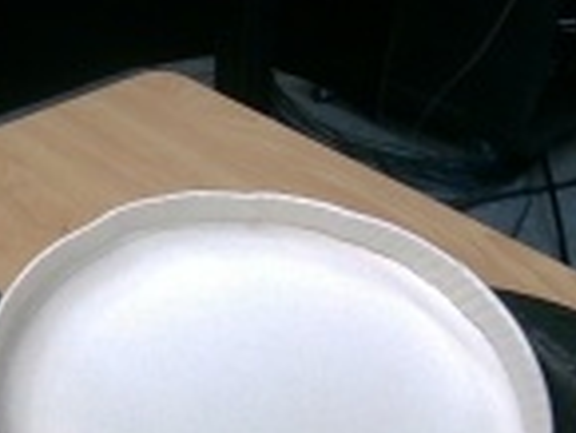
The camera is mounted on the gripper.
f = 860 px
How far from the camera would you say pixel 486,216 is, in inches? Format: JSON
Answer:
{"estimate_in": 67.5}
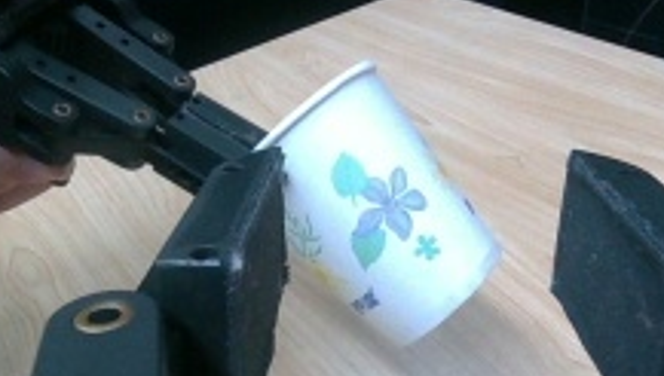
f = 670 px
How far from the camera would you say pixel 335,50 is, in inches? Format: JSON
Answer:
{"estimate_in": 24.3}
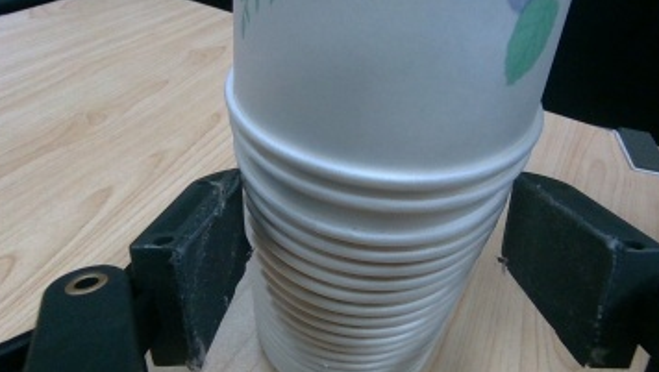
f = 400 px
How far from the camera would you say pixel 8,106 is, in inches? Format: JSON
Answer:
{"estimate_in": 10.0}
